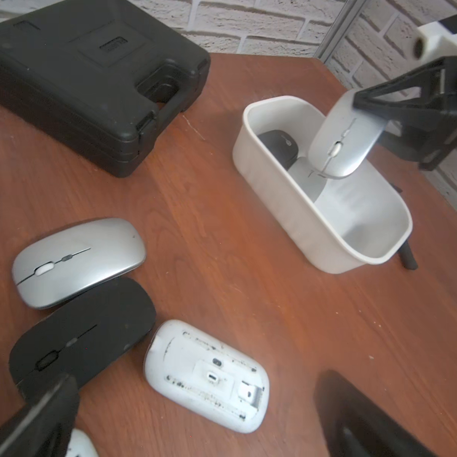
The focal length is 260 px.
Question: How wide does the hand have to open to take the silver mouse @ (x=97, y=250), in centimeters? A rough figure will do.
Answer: 5 centimeters

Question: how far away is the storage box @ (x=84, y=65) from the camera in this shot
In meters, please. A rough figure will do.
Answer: 0.28 meters

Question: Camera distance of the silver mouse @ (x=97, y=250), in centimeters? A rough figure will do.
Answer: 23 centimeters

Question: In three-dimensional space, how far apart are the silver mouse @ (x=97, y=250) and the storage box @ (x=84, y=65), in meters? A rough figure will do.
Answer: 0.19 meters

